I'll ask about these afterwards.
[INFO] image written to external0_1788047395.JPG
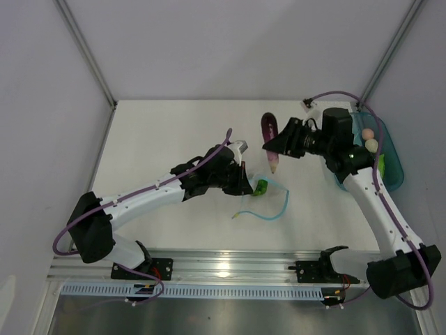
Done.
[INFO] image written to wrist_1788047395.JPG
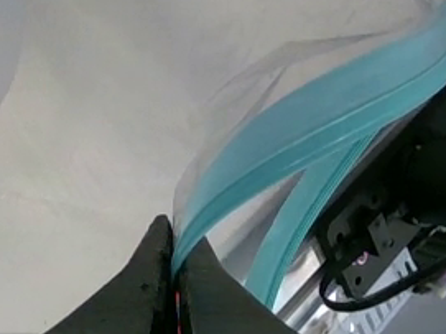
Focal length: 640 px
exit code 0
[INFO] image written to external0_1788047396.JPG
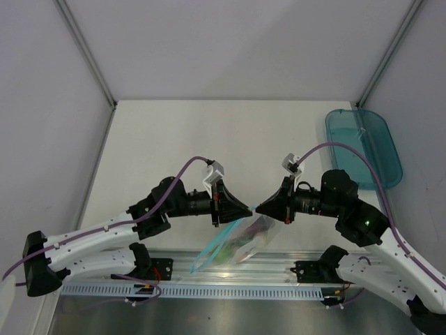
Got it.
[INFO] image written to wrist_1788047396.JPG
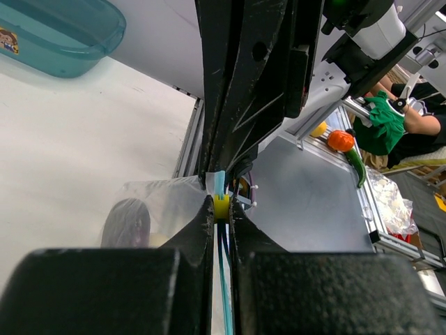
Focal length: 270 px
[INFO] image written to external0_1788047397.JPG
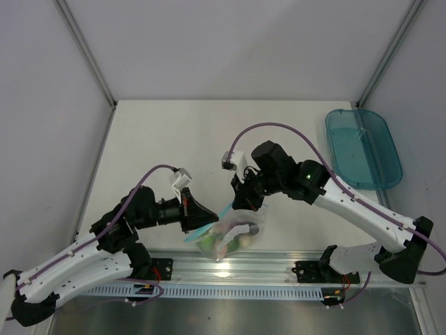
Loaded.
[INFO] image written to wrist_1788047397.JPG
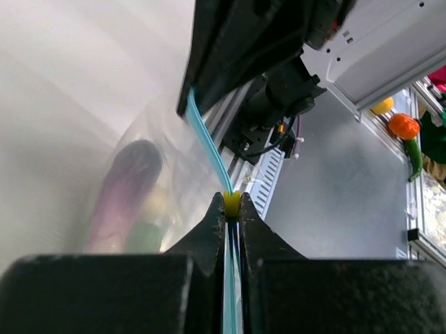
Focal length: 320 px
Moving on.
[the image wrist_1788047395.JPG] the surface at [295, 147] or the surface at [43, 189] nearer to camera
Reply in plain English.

Going with the surface at [295, 147].

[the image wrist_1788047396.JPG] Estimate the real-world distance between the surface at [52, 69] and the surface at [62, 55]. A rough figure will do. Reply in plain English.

Somewhere around 5 cm.

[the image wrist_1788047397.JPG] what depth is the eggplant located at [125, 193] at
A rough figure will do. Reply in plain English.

Approximately 38 cm.

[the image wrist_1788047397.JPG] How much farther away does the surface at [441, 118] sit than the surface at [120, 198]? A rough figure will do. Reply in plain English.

Approximately 82 cm.

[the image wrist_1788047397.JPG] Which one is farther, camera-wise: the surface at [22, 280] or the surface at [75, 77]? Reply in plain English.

Looks like the surface at [75, 77].

